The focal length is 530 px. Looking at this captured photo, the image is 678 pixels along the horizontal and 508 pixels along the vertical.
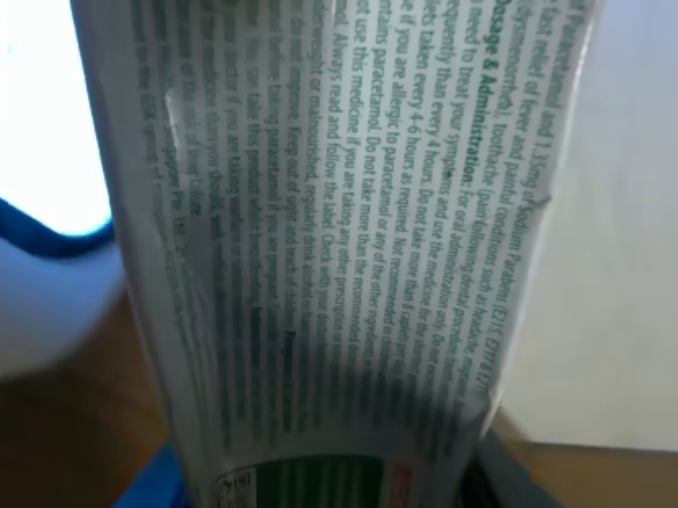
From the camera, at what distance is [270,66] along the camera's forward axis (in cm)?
6.0

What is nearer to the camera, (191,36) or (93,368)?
(191,36)

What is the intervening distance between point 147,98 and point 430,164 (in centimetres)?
3.4

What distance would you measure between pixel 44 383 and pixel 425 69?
0.524 feet

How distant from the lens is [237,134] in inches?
2.46

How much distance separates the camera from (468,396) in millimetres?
75

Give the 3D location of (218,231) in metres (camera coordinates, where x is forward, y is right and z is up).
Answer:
(0.066, -0.015, 0.003)

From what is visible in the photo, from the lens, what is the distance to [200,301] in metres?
0.068

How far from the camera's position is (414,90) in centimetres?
6.2

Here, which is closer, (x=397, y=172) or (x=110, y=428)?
(x=397, y=172)

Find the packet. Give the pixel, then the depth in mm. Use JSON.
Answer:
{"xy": [339, 208], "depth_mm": 66}

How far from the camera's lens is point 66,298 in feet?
0.573

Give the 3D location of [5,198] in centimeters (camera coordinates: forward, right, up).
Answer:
(16.1, -10.4, 1.7)

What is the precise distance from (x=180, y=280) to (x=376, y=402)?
0.032 m

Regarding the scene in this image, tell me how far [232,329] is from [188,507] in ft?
0.081

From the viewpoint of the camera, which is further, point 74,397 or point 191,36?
point 74,397

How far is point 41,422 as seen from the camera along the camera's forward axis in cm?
16.2

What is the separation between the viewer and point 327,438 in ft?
0.253
